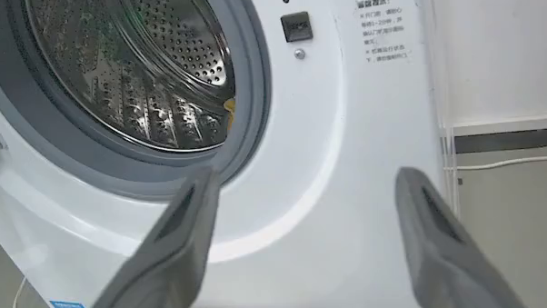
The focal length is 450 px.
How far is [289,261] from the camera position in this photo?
473 millimetres

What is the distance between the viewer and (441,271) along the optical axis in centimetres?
8.0

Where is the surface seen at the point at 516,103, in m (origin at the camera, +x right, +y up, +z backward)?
(0.471, 0.100, -0.836)

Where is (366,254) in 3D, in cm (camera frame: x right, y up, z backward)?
(9.2, -9.9, -43.4)

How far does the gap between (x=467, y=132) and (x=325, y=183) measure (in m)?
0.617

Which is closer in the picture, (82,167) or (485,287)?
(485,287)

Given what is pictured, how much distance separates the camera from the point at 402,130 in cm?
34.7

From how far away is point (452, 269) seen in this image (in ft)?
0.258

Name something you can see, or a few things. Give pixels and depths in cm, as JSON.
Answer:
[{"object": "white washing machine", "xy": [343, 132], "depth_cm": 36.6}]

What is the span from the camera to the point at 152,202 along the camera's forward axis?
1.708 ft

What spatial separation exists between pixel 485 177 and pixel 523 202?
0.099m

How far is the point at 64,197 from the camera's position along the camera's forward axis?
0.566 metres

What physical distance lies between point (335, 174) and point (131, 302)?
12.89 inches

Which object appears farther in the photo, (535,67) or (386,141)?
(535,67)

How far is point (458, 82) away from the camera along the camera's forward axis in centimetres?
85.0

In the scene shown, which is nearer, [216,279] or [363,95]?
[363,95]

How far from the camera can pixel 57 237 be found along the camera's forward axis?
588 mm

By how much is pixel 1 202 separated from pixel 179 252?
0.600m
